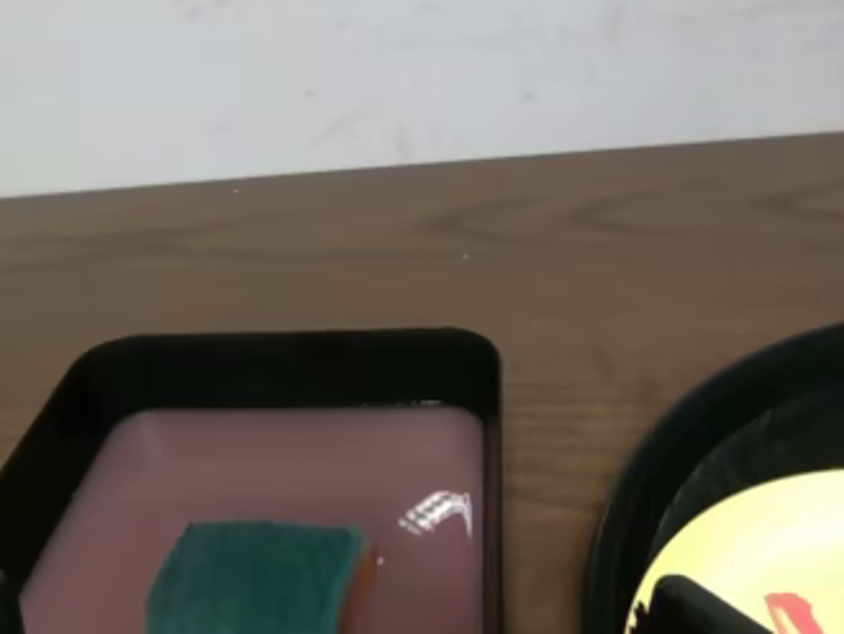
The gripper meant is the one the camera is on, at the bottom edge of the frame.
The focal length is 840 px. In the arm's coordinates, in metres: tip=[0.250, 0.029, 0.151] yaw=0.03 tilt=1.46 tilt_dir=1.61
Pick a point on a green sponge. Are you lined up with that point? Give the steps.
Green sponge: at (242, 617)
Where the gripper would land if lowered vertically: below the image
Error right in the image ~ -0.044 m
Error up in the image ~ 0.107 m
Image right, in the arm's axes = (cos(yaw), sin(yaw)) = (cos(0.03), sin(0.03)) = (1.000, 0.030)
Image up, in the arm's axes = (-sin(yaw), cos(yaw)) = (-0.030, 1.000)
Move = error right * image right + error up * image up = -0.044 * (1.000, 0.030) + 0.107 * (-0.030, 1.000) = (-0.047, 0.106) m
Goal = tip + move = (0.250, 0.029) + (-0.047, 0.106) = (0.203, 0.135) m
Distance to move = sqrt((-0.047)**2 + 0.106**2) = 0.116 m
Lined up (within 0.02 m)? 0.116 >= 0.02, so no
